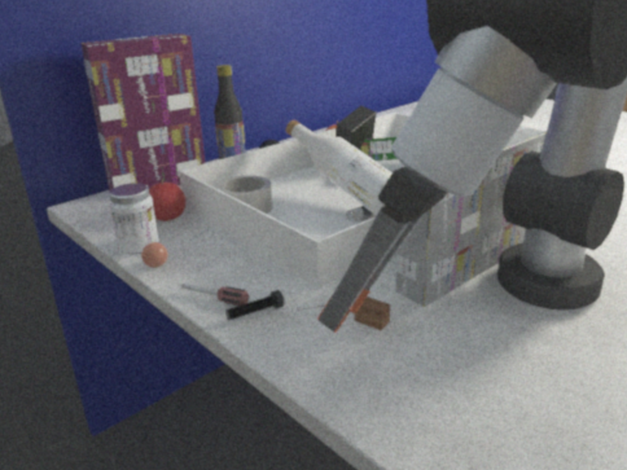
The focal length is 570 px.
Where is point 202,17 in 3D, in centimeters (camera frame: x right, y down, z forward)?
(-24.9, -49.0, 127.5)

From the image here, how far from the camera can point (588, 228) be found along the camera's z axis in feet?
2.298

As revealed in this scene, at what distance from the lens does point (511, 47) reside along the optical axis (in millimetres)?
364

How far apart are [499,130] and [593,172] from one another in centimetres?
38.3

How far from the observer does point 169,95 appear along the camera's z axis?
1.123 m

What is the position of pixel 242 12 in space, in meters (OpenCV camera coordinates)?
(-0.167, -0.528, 1.341)

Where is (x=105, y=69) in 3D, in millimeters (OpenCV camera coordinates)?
(-382, -305, 1043)

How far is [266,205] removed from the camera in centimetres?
105.1

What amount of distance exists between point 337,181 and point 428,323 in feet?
1.204

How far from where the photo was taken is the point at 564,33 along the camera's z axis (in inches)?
13.18

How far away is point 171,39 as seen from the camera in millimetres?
1086

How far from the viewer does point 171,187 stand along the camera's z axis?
1024 millimetres

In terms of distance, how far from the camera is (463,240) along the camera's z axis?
2.581ft

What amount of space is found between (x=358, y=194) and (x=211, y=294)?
330 mm

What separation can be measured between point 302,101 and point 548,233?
947 mm

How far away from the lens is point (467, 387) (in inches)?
25.01
